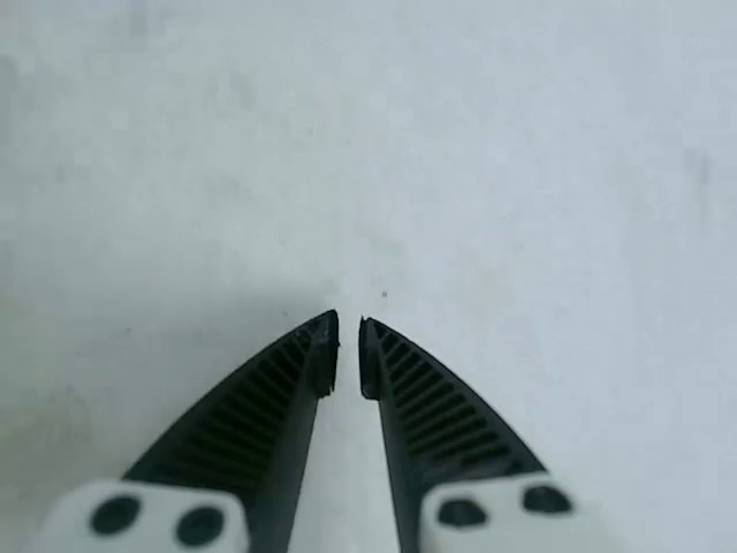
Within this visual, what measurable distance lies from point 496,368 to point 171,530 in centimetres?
13.8

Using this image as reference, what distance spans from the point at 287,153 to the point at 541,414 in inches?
5.17

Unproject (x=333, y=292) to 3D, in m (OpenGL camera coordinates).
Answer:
(-0.016, -0.005, -0.178)

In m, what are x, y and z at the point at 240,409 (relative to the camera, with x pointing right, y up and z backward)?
(-0.027, -0.026, -0.100)

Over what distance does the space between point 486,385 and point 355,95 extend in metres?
0.12

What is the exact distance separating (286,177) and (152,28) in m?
0.07

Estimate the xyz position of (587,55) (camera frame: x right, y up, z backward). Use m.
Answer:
(0.083, 0.088, -0.208)

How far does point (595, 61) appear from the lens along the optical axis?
209 mm

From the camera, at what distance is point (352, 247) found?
0.18 m

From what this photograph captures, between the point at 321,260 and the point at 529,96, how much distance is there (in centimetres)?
10.4

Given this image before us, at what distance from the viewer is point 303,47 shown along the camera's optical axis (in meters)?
0.19

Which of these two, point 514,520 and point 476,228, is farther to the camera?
point 476,228

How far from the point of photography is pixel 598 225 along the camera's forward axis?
0.678ft

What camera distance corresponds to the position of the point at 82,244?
0.16 meters

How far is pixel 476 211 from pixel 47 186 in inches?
5.67

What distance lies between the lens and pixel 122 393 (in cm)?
16.0

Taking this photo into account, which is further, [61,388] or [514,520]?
[61,388]

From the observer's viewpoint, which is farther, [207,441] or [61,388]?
[61,388]

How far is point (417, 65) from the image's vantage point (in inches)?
7.57

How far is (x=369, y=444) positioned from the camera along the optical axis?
0.571 ft

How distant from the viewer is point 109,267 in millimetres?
164
